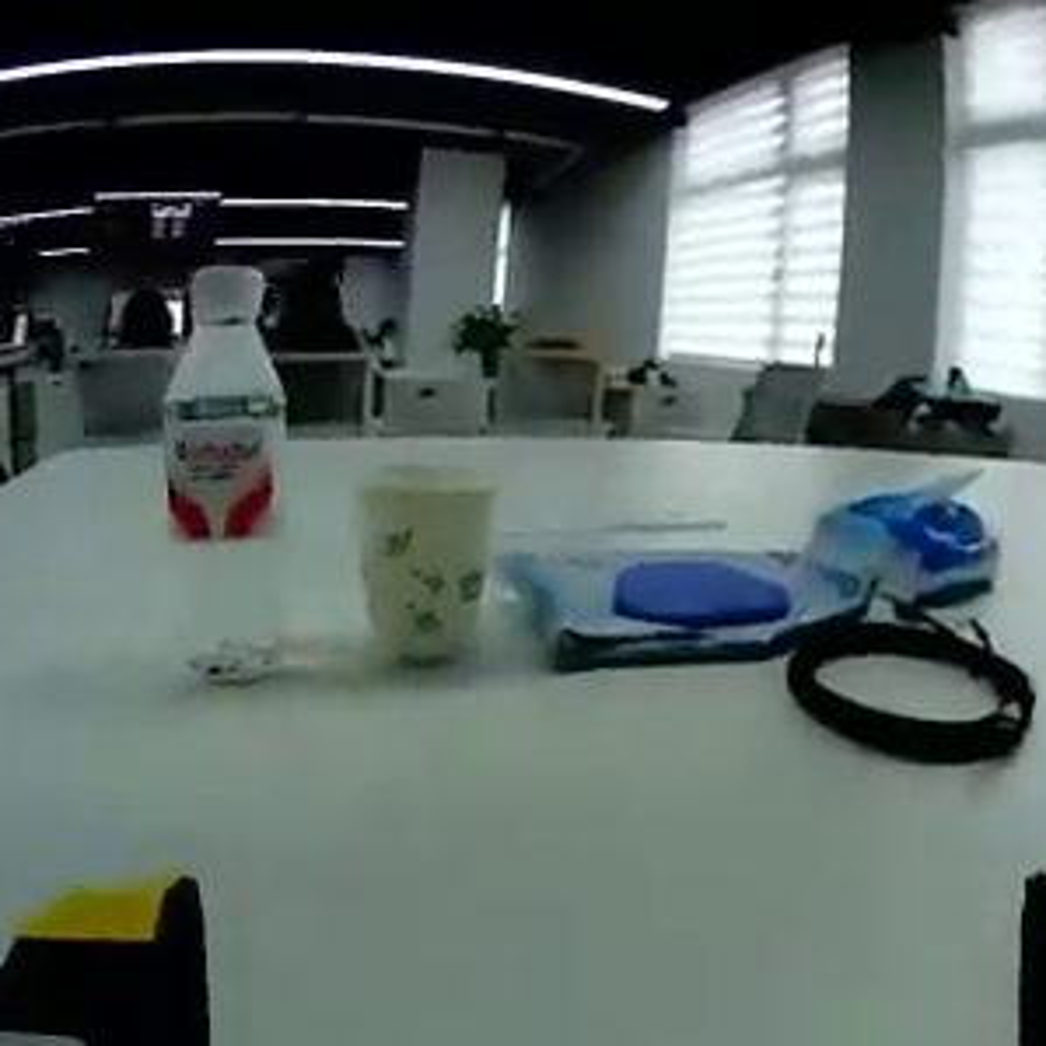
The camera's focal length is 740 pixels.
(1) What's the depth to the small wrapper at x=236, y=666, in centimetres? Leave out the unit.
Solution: 32.0
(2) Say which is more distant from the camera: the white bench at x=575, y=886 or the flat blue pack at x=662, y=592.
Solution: flat blue pack
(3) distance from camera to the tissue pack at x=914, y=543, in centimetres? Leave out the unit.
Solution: 48.8
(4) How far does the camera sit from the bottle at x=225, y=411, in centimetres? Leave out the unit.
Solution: 49.7
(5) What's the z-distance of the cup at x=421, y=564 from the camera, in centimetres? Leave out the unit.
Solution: 32.1
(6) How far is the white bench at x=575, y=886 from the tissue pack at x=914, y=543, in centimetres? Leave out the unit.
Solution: 36.8
